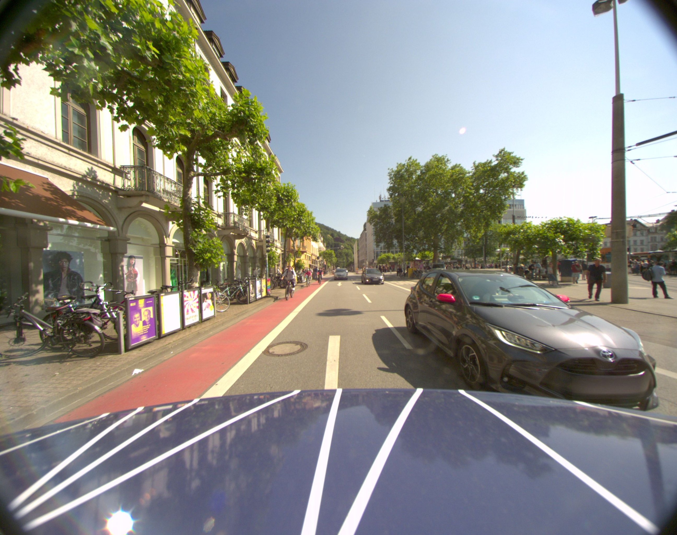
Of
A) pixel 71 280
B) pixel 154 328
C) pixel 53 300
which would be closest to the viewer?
pixel 154 328

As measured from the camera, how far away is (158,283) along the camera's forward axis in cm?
1144

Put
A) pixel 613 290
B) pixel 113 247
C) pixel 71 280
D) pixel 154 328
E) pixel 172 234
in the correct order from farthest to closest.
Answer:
pixel 172 234 → pixel 613 290 → pixel 113 247 → pixel 71 280 → pixel 154 328

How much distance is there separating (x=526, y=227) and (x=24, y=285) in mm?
29176

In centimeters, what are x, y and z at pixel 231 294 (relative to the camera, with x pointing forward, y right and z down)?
(1120, -513, 113)

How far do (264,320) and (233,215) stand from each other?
36.3 ft

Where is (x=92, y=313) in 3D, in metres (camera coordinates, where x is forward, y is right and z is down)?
(4.44, -4.63, 0.81)

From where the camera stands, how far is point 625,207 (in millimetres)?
9190

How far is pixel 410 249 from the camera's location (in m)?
42.2

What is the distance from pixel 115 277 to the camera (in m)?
8.87

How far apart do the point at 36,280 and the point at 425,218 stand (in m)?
31.8

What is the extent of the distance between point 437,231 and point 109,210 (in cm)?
3368

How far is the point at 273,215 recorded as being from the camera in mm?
15755

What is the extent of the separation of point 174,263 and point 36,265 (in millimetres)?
7259

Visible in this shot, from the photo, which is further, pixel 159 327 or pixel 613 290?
pixel 613 290

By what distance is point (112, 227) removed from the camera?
879 centimetres

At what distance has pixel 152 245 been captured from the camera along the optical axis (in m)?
11.3

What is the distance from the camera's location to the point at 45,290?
24.1 feet

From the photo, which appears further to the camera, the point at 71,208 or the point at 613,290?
the point at 613,290

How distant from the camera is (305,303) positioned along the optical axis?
36.9 feet

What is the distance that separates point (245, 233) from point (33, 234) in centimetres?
1198

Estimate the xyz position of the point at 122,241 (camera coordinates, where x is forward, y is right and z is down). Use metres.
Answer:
(9.03, -8.26, -1.07)

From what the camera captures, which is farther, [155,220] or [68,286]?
[155,220]
